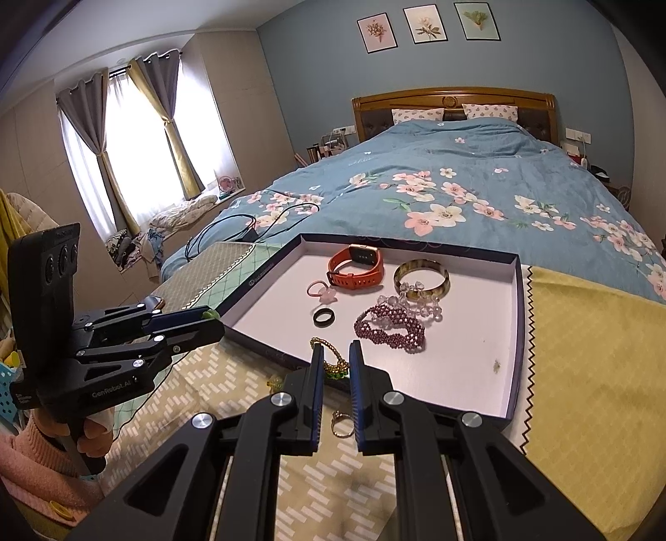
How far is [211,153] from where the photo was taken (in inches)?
87.10

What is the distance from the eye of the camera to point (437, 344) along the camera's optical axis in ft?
0.67

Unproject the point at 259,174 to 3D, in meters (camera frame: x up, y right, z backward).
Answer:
(1.204, -0.791, -2.428)

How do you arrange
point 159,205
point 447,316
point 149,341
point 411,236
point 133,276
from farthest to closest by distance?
1. point 159,205
2. point 133,276
3. point 411,236
4. point 447,316
5. point 149,341

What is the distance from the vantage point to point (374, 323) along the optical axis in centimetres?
24.1

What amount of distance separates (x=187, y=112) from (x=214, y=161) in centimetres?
65.8

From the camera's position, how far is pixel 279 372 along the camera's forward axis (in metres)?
0.22

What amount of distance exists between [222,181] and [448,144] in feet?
7.17

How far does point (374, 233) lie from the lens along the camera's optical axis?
20.43 inches

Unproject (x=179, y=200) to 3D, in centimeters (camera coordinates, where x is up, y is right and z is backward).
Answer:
(88.6, -157.2, -213.5)

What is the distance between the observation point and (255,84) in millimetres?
2014

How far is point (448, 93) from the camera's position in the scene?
56.72 inches

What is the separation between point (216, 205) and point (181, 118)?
1074 millimetres

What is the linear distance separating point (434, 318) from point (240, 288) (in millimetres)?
223

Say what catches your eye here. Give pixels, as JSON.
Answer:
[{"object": "gold bead chain", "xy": [329, 354]}]

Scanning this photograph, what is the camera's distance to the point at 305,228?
0.60 m

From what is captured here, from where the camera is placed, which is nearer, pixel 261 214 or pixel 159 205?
pixel 261 214

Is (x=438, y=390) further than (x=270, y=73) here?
No
